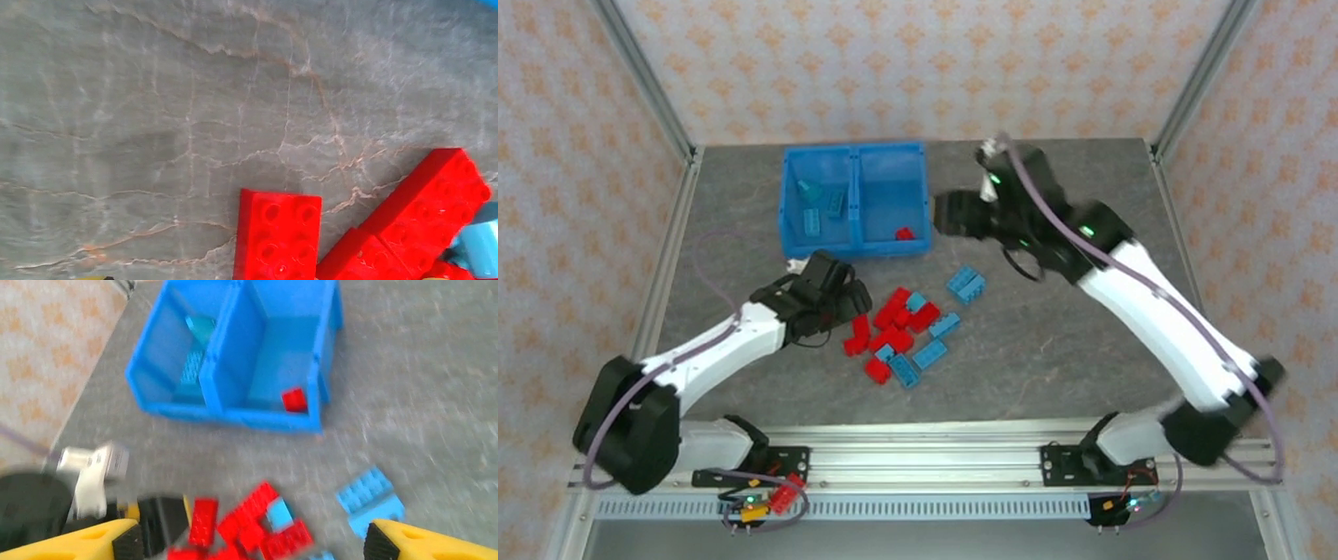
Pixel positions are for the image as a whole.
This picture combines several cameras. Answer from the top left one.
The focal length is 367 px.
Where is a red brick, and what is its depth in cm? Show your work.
Position in the image: (276, 266)
Opposite edges: (235, 268), (315, 274)
Size in pixels = √((315 − 235)² + (274 − 268)²) = 80 px
Physical size ≈ 3.4 cm
Distance from the camera = focal length × physical size / size in pixels = 367 × 3.4 / 80 = 15.6 cm
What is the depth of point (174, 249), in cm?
15.8
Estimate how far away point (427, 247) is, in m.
0.174
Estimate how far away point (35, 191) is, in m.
0.141
